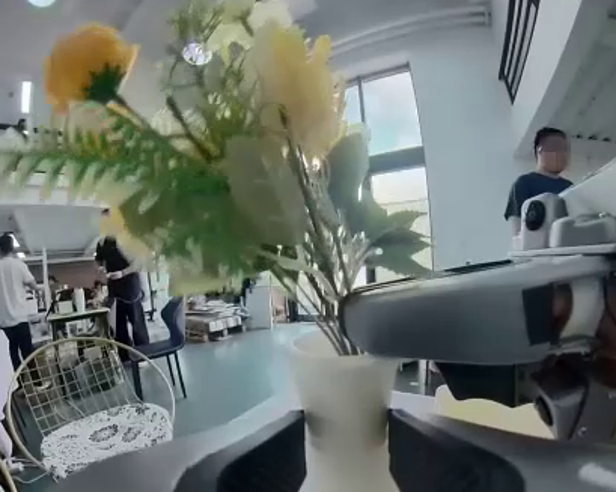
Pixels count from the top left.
Compare the depth of the spot at pixel 436,166 and the spot at pixel 351,104; which is closer to the camera?
Answer: Going with the spot at pixel 436,166.
Which of these two is further from the camera: the spot at pixel 410,136, the spot at pixel 442,218?
Answer: The spot at pixel 410,136 is further away.
i need the depth for the spot at pixel 449,151
[m]
Answer: About 2.68 meters.
In terms of distance to the camera, which is greater: the spot at pixel 526,164 or the spot at pixel 157,426?
Answer: Probably the spot at pixel 526,164.
How far is the spot at pixel 157,426 from the spot at pixel 351,104 in m?
Answer: Roughly 4.63 meters.
